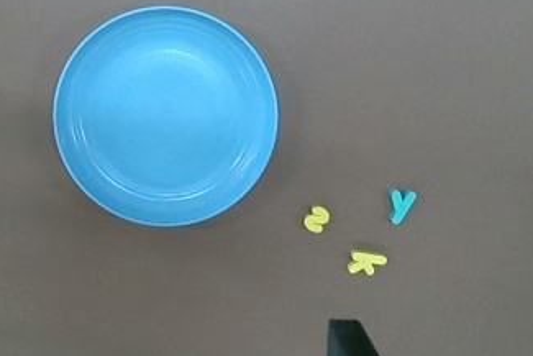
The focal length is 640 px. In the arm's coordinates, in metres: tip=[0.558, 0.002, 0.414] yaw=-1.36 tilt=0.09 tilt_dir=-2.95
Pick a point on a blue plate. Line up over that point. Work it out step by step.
Blue plate: at (164, 104)
Going straight down, the gripper lands at: (171, 82)
Offset right in the picture ≈ -0.006 m
Offset up in the picture ≈ -0.020 m
Picture right, in the arm's axes = (cos(yaw), sin(yaw)) = (cos(-1.36), sin(-1.36)) = (0.209, -0.978)
Picture up, in the arm's axes = (-sin(yaw), cos(yaw)) = (0.978, 0.209)
Move = offset right · picture right + offset up · picture up = -0.006 · (0.209, -0.978) + (-0.020) · (0.978, 0.209) = (-0.021, 0.002) m
New position = tip + move = (0.558, 0.002) + (-0.021, 0.002) = (0.537, 0.004) m
Length of the move = √((-0.021)² + 0.002²) = 0.021 m
Lined up already (within 0.02 m)? 0.021 ≥ 0.02, so no
